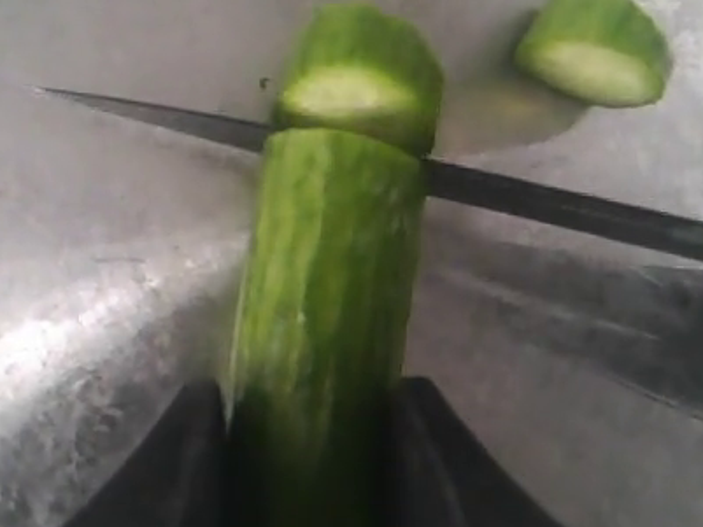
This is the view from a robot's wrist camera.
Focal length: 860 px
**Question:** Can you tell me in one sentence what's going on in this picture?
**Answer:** A dark blade is cutting through a green, cucumber-like vegetable on a shiny grey surface, with another cut piece lying nearby and dark gripper fingers at the bottom edge.

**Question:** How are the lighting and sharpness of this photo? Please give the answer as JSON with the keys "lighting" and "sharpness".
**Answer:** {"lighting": "uneven, with a bright glare on the surface at the left and darker areas toward the bottom", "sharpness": "somewhat soft and grainy, with the gripper fingers blurred"}

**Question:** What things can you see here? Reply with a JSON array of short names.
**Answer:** ["partly cut green vegetable", "cut-off green end piece", "dark knife blade", "shiny grey metallic-looking surface", "dark gripper fingers"]

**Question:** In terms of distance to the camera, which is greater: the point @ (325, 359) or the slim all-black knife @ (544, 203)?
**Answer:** The slim all-black knife.

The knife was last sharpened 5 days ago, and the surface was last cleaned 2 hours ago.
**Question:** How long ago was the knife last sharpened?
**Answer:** 5 days ago

